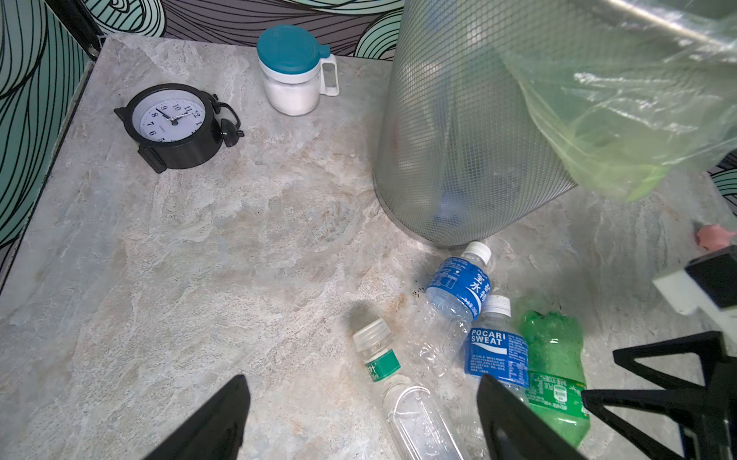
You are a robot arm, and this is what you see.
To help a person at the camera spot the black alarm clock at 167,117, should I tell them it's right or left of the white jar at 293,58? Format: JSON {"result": "left"}
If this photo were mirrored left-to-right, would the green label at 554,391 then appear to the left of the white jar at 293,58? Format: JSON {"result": "yes"}
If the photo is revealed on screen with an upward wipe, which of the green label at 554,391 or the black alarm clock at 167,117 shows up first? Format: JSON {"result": "the green label"}
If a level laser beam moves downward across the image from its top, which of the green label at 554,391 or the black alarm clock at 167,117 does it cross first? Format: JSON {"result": "the black alarm clock"}
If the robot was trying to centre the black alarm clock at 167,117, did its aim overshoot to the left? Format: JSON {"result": "no"}
